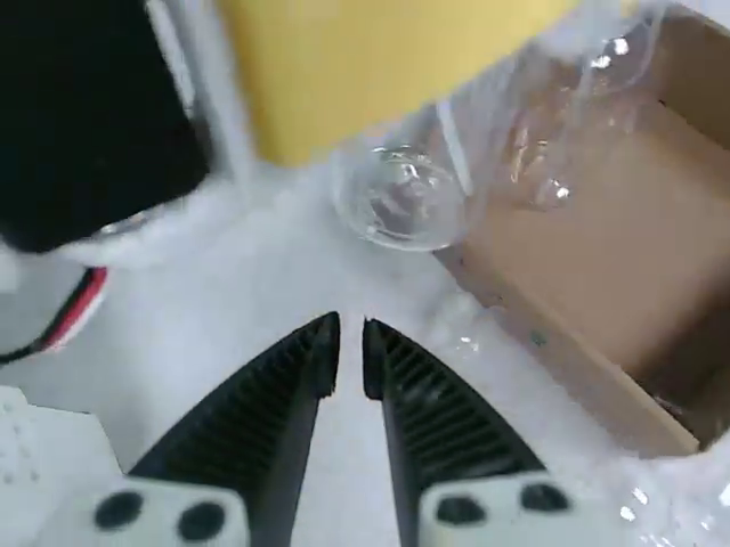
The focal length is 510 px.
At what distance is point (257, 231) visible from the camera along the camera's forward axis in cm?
28.9

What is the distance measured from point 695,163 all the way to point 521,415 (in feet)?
0.557

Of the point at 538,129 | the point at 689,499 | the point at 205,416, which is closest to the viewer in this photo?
the point at 205,416

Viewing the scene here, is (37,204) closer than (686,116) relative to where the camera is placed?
Yes

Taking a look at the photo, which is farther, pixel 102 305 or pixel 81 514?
pixel 102 305

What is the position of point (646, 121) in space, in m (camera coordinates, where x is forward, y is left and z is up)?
(0.293, -0.153, 0.087)

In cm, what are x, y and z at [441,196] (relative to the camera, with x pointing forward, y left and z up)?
(28.8, -3.7, 4.3)

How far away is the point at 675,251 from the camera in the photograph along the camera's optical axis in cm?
26.4

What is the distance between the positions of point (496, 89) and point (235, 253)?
186mm

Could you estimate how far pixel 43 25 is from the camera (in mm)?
43

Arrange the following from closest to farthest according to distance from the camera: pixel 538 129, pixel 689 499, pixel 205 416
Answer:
1. pixel 205 416
2. pixel 689 499
3. pixel 538 129

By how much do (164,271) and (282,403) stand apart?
0.207m

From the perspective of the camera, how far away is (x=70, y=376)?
26.2 cm

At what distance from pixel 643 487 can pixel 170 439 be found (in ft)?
0.695

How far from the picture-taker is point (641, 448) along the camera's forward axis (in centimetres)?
22.0

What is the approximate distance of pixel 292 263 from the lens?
279 millimetres

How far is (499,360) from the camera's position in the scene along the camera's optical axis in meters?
0.249

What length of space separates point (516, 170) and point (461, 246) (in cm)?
7.3

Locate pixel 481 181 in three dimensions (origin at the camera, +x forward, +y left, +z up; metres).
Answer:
(0.290, -0.060, 0.052)

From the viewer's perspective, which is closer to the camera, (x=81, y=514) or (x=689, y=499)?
(x=81, y=514)

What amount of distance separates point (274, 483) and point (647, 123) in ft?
0.964

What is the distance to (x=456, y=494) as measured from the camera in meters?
0.079

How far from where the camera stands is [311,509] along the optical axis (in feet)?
0.748
